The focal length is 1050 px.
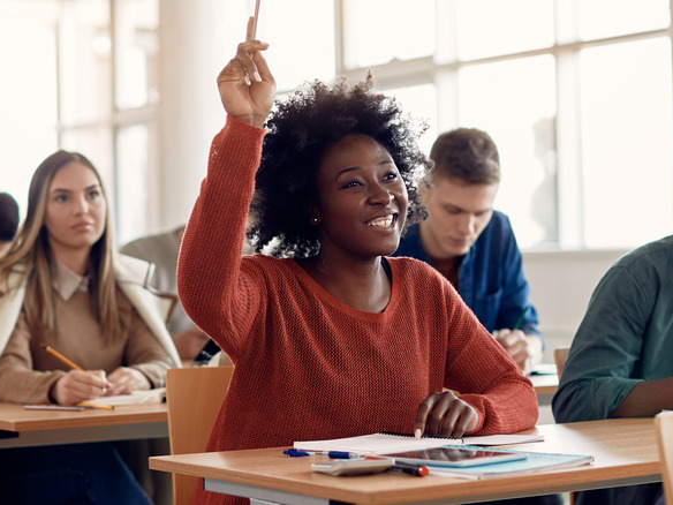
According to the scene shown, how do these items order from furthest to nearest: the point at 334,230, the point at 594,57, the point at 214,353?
the point at 594,57 > the point at 214,353 > the point at 334,230

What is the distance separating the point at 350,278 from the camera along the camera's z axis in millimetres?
2100

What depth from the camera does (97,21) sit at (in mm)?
11141

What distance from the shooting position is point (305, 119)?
84.7 inches

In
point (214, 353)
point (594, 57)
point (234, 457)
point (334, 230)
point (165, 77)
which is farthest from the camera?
point (165, 77)

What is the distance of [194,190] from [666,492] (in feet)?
23.2

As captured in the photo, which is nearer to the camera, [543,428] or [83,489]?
[543,428]

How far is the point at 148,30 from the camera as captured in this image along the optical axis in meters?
10.6

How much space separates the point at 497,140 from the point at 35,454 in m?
4.81

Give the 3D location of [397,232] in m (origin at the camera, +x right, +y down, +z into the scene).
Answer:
(0.12, -0.04, 2.04)

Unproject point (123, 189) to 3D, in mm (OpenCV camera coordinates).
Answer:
(-2190, -648, 10910)

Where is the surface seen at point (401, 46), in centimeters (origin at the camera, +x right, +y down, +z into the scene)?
(49, -154, 783)

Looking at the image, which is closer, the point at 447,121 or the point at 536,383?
the point at 536,383

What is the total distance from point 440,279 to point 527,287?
1517 mm

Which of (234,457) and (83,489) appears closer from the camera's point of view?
(234,457)

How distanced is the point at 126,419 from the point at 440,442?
119 cm

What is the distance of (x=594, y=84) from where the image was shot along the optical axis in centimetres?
673

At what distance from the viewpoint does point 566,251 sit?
21.5 ft

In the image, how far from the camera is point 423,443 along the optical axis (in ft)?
5.81

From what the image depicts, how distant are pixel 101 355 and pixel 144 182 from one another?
7.36m

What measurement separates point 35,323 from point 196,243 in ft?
5.91

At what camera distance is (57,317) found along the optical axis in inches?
134

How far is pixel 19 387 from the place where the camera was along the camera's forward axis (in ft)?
10.4
